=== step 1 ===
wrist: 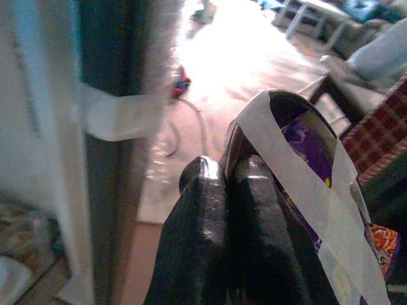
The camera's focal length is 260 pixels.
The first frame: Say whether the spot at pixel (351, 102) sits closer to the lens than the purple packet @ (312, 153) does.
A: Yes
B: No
B
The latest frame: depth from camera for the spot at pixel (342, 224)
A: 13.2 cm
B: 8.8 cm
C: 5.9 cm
A
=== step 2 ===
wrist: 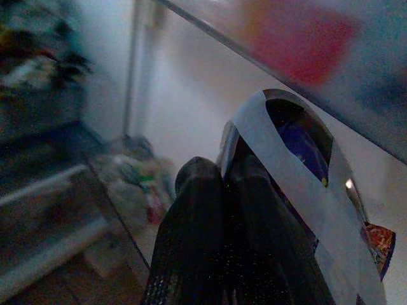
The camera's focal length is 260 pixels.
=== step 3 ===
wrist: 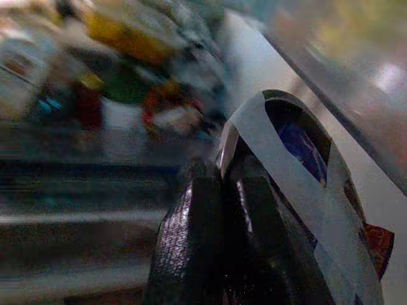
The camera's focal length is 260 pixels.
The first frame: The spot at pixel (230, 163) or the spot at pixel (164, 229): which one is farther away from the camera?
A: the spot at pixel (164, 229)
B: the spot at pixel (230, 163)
B
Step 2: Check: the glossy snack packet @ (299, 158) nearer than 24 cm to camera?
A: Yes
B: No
A
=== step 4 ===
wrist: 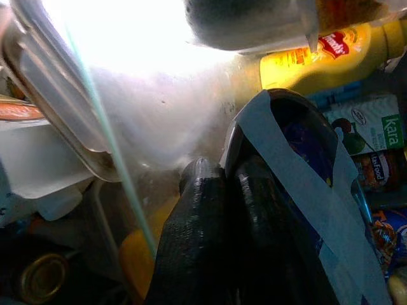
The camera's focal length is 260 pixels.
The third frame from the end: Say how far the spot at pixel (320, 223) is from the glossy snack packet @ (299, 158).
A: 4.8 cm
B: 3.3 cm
B
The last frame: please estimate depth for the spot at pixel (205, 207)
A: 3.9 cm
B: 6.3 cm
B
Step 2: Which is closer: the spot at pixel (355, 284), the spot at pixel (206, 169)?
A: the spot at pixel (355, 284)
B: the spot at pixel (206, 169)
B
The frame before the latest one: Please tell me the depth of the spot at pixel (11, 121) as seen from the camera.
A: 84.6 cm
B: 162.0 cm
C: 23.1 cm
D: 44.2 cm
D
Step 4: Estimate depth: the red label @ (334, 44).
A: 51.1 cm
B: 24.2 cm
B
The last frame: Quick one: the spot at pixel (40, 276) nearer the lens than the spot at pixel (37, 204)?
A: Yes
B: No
B
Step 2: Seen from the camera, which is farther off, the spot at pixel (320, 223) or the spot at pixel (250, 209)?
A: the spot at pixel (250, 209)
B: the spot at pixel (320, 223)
B
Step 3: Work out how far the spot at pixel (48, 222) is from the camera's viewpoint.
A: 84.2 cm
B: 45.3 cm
B
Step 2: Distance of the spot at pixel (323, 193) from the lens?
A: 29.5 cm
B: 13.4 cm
B
